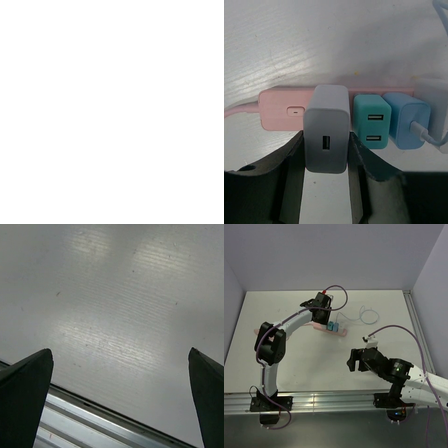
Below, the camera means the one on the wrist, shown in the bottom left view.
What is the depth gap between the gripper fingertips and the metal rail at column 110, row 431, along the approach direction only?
0.6 inches
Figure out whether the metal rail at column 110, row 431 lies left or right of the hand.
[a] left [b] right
a
